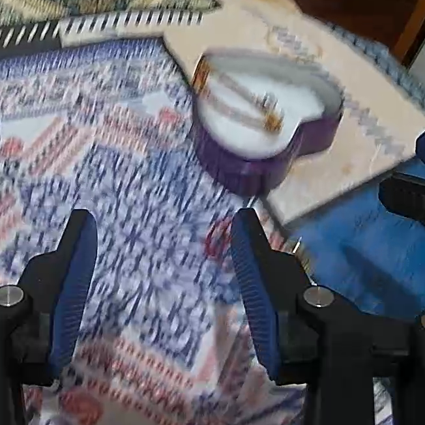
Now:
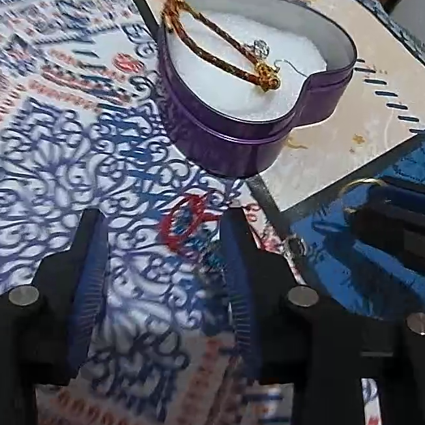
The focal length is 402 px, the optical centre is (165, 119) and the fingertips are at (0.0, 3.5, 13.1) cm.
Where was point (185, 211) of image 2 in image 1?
[212, 220]
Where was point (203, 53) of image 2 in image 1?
[224, 106]
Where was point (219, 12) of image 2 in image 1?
[239, 72]
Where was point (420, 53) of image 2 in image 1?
[415, 93]
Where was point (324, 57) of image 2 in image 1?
[322, 103]
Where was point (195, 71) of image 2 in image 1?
[219, 119]
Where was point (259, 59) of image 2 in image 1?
[269, 108]
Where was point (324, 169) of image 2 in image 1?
[318, 190]
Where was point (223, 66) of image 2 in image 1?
[240, 115]
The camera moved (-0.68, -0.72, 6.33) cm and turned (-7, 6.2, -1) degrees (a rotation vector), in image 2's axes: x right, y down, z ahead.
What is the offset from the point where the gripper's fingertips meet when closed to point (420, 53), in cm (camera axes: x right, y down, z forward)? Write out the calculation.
Match in image 1: (415, 93)
Lens distortion: large, but it mostly cancels out here
Without the rotation = (415, 93) rotated by (7, -6.2, 1) degrees = (362, 50)
Parallax in x = 362 - 420 = -58 px
Pixels from centre = 362 - 165 = 197 px
Depth = (focal length × move right - pixels from centre × move ahead) / parallax = (402 × (-0.68) - 197 × 6.33) / (-58) = (-273.36 - 1247.01) / (-58) = -1520.37 / (-58) = 26.2 cm
Right of the camera ≈ 19.7 cm
Down from the camera ≈ -5.2 cm
Offset = (right, down, depth) - fingertips = (19.7, -5.2, 26.2) - (0.0, 3.5, 13.1) = (19.7, -8.7, 13.1) cm
Between the fingers? no
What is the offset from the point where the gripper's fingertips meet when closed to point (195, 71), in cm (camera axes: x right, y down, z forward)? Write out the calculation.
Match in image 1: (219, 119)
Lens distortion: small
Without the rotation = (219, 119) rotated by (7, -6.2, 1) degrees = (176, 70)
Parallax in x = 176 - 195 = -19 px
Pixels from centre = 176 - 165 = 11 px
Depth = (focal length × move right - pixels from centre × move ahead) / parallax = (402 × (-0.68) - 11 × 6.33) / (-19) = (-273.36 - 69.63) / (-19) = -342.99 / (-19) = 18.1 cm
Right of the camera = (x - centre x) × depth / focal length = (195 - 165) × 18.1 / 402 = 1.4 cm
Down from the camera = (y - centre y) × depth / focal length = (71 - 119) × 18.1 / 402 = -2.2 cm
Offset = (right, down, depth) - fingertips = (1.4, -2.2, 18.1) - (0.0, 3.5, 13.1) = (1.4, -5.7, 5.0) cm
Between the fingers? no
